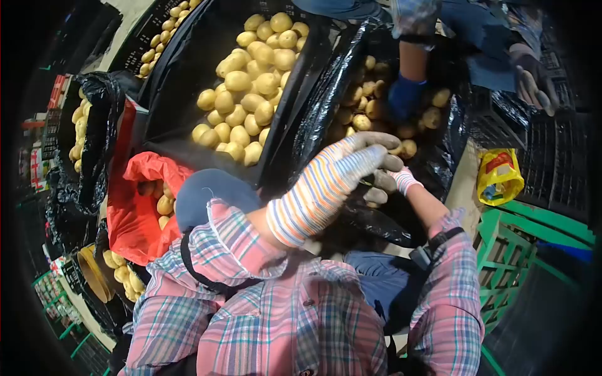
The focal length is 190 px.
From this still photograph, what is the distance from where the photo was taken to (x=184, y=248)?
0.201 metres

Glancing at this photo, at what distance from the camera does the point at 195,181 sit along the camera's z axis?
9.46 inches

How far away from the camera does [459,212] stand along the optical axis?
281mm

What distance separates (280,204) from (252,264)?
0.066 metres

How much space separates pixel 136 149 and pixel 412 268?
87.0 centimetres

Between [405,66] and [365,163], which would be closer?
[365,163]

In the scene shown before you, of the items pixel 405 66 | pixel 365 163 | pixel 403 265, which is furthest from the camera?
pixel 403 265

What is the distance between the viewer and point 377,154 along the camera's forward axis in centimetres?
16.4

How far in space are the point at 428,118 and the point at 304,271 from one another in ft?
1.721

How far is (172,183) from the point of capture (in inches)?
12.42

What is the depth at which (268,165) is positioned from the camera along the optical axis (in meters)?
0.421

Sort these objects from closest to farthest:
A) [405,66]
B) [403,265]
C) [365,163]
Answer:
[365,163] → [405,66] → [403,265]

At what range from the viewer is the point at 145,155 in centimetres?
32.0

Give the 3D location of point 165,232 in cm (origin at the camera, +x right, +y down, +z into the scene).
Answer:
(-29.5, 9.4, 31.2)

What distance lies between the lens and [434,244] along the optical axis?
282 millimetres

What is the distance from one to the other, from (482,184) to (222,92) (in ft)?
3.648

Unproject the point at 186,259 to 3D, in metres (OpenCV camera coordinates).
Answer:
(-0.153, 0.091, 0.196)

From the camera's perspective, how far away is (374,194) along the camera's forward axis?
0.696 feet

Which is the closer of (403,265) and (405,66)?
(405,66)

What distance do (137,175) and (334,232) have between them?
647 millimetres

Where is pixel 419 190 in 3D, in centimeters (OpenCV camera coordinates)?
(24.8, 0.8, 38.0)

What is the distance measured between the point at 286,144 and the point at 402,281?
0.398 metres
